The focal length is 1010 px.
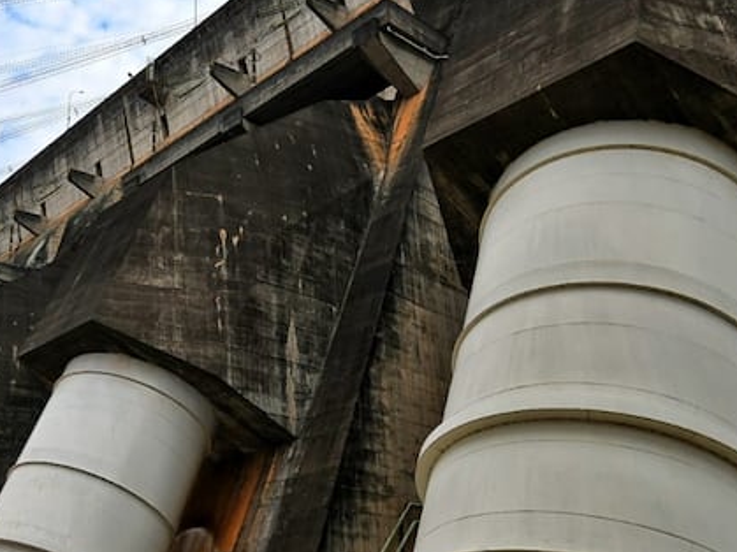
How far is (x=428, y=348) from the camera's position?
2521 cm

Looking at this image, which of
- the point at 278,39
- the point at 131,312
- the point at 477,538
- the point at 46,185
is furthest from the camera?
the point at 46,185

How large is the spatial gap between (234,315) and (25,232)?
25.1 m

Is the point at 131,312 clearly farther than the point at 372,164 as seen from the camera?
No

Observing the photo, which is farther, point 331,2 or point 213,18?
point 213,18

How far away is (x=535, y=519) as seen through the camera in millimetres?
12290

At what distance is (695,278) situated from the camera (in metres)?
13.9

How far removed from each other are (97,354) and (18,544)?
4.80m

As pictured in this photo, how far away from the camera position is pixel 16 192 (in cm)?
4665

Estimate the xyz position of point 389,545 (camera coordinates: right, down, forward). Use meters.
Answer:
(0.46, 5.97, 22.30)

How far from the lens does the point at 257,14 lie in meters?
35.9

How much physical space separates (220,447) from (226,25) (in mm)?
17514

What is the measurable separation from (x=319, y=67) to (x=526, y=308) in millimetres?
18345

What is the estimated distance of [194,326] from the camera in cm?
2328

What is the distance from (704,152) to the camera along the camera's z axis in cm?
1516

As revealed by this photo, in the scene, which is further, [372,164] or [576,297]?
[372,164]

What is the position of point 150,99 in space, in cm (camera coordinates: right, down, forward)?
(-849, -690, 3900)

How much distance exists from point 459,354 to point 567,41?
4936 mm

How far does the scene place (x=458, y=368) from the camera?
15311mm

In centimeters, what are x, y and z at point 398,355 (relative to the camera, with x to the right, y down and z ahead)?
(70, 192, 2435)

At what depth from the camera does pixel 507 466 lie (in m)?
13.0

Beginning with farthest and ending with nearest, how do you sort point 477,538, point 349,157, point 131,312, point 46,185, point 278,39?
1. point 46,185
2. point 278,39
3. point 349,157
4. point 131,312
5. point 477,538

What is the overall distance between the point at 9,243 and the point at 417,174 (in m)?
27.1
